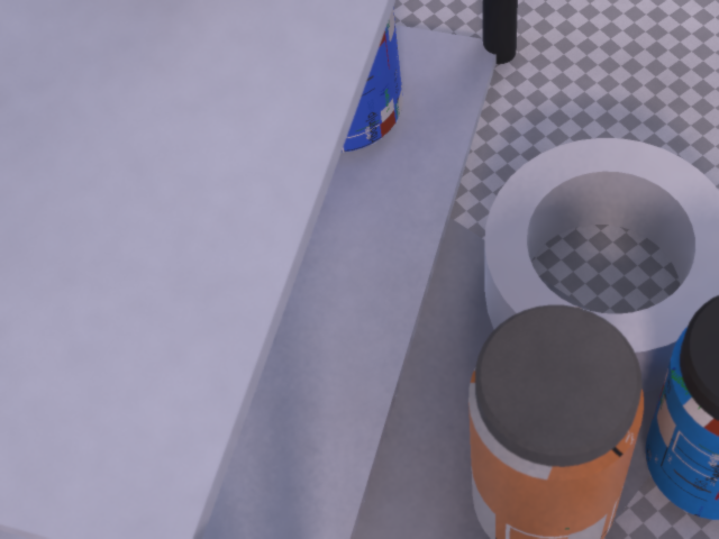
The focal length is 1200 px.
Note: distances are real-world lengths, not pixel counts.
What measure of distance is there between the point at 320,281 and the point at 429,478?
11.5 centimetres

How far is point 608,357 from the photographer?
42.9 cm

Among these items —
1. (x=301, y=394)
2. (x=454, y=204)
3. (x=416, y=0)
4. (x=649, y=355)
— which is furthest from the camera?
(x=416, y=0)

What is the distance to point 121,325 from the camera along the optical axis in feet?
1.149

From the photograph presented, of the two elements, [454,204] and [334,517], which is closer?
[334,517]

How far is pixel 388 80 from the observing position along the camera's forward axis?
604 millimetres

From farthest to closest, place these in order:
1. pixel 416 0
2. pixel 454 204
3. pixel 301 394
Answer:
pixel 416 0
pixel 454 204
pixel 301 394

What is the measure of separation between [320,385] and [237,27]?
219 millimetres

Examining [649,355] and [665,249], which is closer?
[649,355]

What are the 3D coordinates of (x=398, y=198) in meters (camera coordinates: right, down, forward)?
(0.020, -0.037, 0.620)

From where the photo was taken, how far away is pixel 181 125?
38.4 cm

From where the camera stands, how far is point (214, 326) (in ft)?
1.139

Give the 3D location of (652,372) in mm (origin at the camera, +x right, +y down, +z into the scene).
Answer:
(132, 47, 544)

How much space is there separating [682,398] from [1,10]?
0.940ft

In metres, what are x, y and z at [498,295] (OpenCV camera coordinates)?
(0.063, 0.012, 0.549)

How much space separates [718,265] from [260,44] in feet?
0.822

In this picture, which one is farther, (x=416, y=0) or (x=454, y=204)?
(x=416, y=0)

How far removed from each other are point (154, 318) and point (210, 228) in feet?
0.109

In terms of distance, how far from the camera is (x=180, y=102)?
1.275 ft

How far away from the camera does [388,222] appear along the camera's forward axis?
24.16 inches

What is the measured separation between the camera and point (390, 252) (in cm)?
60.5

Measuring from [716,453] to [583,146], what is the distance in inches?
6.89

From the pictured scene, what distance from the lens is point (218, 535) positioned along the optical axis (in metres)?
0.541
